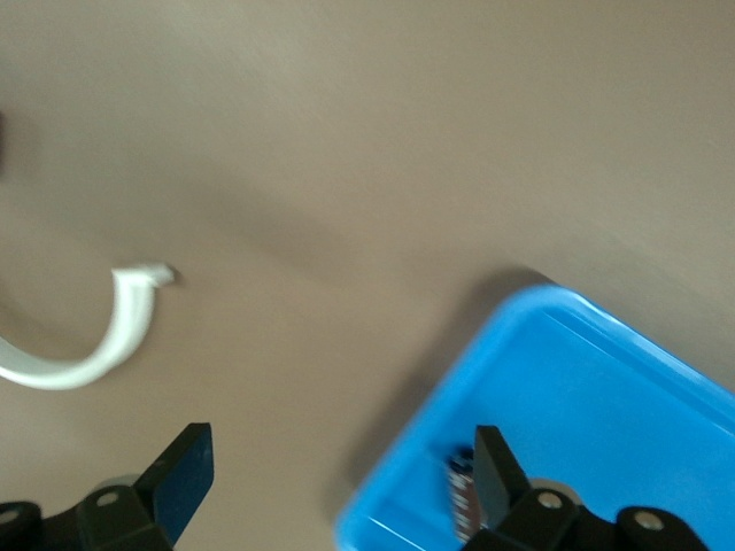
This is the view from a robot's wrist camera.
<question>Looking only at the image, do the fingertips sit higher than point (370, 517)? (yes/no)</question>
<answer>Yes</answer>
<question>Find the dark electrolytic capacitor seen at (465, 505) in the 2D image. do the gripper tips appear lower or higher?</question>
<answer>Higher</answer>
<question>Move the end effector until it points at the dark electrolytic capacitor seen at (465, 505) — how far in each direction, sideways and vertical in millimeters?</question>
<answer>78 mm to the right / 112 mm down</answer>
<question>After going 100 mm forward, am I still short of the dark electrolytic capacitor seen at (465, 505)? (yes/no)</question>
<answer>Yes</answer>
